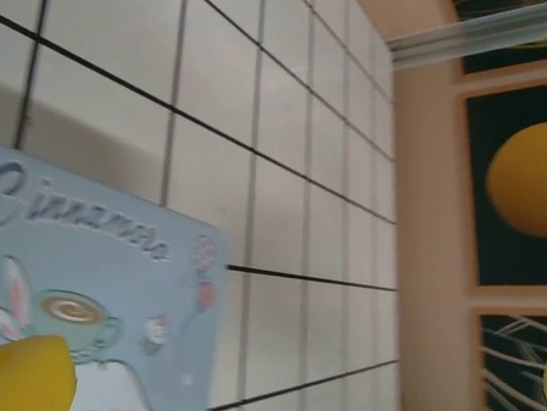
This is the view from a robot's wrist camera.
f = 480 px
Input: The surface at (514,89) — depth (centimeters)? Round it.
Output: 74
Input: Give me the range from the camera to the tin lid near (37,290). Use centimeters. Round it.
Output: 16
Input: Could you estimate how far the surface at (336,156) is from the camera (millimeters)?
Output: 566
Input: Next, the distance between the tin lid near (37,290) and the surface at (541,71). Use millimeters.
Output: 786
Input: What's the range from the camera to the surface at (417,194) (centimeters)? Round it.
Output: 78
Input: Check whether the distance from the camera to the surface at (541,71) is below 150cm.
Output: Yes
